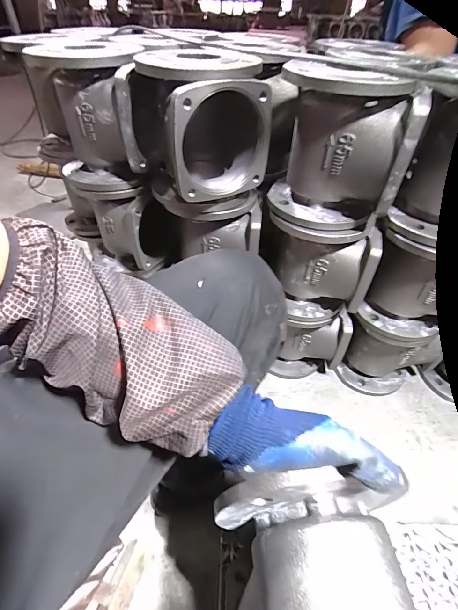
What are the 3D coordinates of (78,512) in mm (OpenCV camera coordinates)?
(-117, 162, 256)

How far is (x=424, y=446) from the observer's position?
669mm

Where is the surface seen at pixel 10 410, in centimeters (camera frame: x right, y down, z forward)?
(-18.4, 8.8, 27.5)

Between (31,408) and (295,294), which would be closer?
(31,408)

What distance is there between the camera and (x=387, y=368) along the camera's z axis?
73.5 cm

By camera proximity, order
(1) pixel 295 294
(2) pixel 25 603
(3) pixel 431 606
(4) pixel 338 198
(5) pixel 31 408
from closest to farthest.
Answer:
(2) pixel 25 603 → (5) pixel 31 408 → (3) pixel 431 606 → (4) pixel 338 198 → (1) pixel 295 294

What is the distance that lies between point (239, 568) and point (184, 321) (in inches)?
11.28

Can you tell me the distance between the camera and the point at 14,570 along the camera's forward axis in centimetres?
22.8

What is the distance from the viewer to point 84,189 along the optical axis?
59.1 cm

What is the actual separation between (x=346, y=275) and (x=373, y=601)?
0.435 meters

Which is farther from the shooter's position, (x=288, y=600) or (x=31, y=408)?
(x=31, y=408)

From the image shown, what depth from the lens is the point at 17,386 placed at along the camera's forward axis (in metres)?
0.286

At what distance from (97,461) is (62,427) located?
0.133 feet

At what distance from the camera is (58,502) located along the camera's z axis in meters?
0.254

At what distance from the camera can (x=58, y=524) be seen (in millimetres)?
249

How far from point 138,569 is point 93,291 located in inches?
19.30

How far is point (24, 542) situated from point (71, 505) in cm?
3.5

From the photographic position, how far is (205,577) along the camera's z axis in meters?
0.507

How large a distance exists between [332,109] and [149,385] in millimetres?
399

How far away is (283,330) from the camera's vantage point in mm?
326

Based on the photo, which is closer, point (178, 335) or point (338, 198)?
point (178, 335)

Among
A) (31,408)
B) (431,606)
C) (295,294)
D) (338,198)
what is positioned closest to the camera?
(31,408)

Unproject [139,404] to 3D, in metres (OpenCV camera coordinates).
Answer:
(-0.063, 0.071, 0.231)
